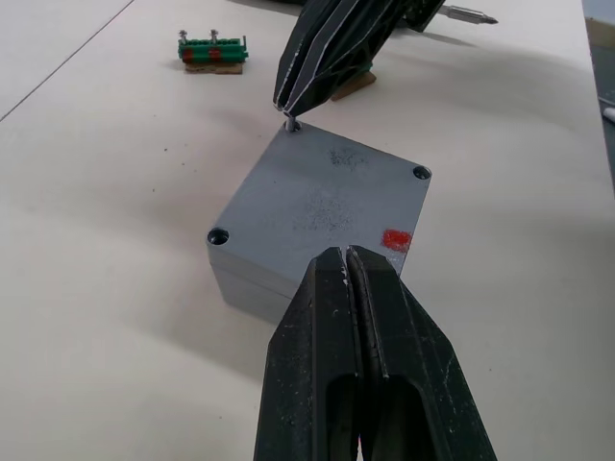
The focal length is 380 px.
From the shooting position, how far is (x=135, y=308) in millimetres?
176

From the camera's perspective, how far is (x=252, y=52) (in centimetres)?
29.3

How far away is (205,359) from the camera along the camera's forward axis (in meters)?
0.17

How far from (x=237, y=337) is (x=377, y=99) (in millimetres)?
194

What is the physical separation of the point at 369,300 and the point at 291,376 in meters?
0.02

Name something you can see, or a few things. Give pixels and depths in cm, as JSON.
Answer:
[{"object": "screw", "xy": [291, 124], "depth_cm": 16.7}, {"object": "lid", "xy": [327, 197], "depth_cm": 15.4}]

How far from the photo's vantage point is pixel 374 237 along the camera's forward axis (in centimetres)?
14.1

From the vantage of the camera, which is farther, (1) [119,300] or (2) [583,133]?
(2) [583,133]

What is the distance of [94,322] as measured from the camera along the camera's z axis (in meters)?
0.17

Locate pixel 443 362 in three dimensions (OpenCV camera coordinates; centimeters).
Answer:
(2.2, 2.1, 6.0)

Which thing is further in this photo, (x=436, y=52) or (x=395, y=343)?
(x=436, y=52)

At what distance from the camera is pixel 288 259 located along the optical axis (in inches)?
5.42

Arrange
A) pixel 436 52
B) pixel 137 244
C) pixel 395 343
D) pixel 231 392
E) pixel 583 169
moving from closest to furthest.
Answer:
pixel 395 343 < pixel 231 392 < pixel 137 244 < pixel 583 169 < pixel 436 52

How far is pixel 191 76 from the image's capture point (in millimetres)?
272

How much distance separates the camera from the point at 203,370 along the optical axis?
0.16 meters

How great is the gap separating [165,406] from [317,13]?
0.17m

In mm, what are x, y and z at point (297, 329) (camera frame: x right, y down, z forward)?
(-2, 17, 66)

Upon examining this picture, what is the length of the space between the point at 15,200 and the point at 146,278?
0.306 ft
